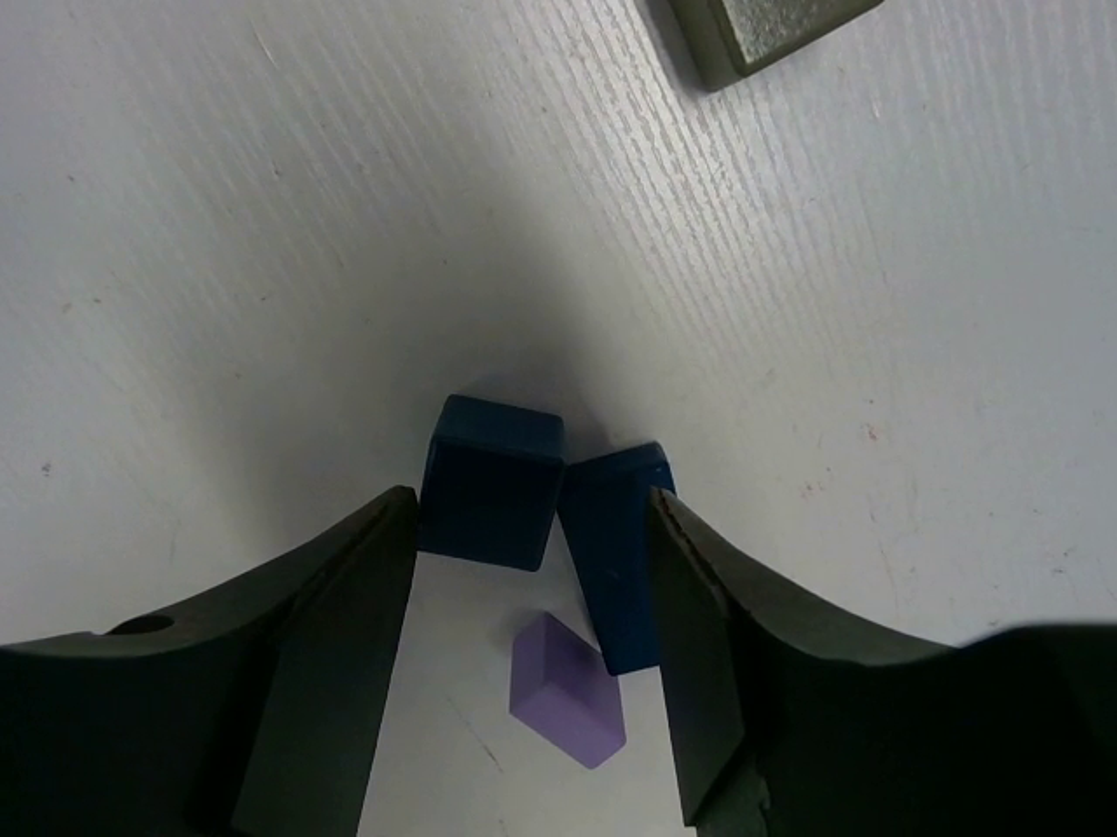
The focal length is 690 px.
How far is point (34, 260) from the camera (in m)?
0.158
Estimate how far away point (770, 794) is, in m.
0.069
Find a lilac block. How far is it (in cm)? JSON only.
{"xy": [568, 689], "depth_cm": 17.4}
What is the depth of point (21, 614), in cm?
19.3
